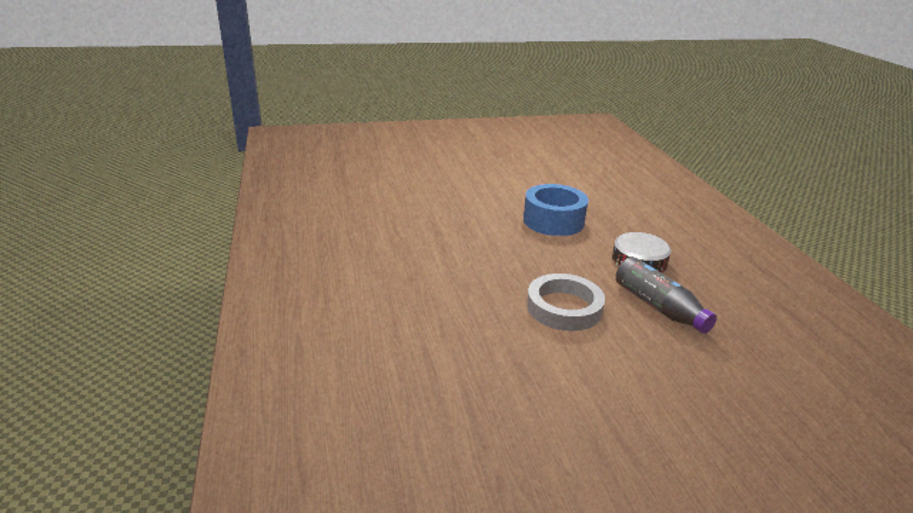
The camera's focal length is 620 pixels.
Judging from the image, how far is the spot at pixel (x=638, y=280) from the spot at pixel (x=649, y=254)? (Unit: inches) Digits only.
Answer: 3.2
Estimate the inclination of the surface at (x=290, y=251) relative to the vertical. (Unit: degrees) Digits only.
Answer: 90
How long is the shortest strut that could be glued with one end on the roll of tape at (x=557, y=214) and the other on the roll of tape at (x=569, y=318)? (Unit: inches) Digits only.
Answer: 6.2
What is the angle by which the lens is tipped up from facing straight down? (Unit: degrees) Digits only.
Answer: 59
